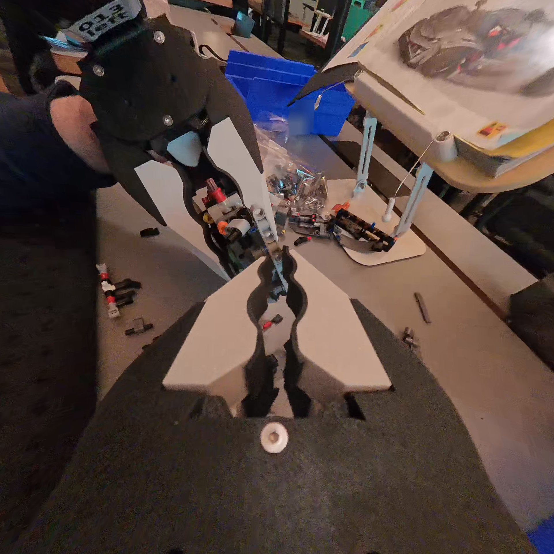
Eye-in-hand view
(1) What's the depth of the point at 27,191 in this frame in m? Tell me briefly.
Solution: 0.244 m, roughly.
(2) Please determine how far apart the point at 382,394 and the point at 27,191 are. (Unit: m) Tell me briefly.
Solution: Roughly 0.363 m.
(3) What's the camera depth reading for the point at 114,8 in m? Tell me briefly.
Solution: Estimated at 0.108 m.
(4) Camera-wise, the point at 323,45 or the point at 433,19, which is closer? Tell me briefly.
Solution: The point at 433,19 sits closer.
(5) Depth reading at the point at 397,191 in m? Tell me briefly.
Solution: I'd estimate 0.525 m.
